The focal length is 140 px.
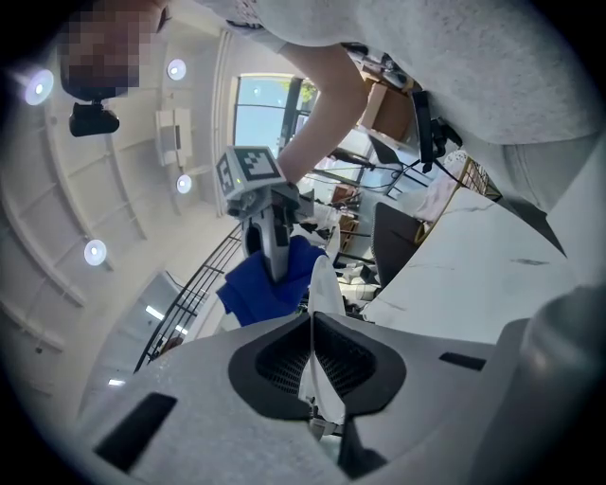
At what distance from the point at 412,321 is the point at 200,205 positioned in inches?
275.21

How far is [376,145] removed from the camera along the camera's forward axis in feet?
4.097

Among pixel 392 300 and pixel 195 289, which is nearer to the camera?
pixel 392 300

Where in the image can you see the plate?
[323,284]

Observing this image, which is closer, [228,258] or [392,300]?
[392,300]

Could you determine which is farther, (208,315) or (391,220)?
(208,315)

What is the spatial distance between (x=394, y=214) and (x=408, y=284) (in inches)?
15.85

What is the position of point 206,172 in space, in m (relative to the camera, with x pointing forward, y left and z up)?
(4.325, 3.697, 2.547)

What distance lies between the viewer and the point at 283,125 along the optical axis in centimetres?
346.3

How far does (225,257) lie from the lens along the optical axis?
3.895 metres

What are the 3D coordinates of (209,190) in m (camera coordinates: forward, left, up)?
(4.832, 3.857, 2.025)

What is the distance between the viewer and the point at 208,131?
10.283 ft

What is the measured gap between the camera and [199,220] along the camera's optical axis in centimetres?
465.3

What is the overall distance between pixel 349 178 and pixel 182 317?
19.275 ft

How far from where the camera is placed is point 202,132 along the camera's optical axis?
3.161 meters

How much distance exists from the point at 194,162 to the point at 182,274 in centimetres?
372.4

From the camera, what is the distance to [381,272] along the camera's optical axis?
554mm

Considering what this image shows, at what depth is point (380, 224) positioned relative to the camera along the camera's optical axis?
623 mm
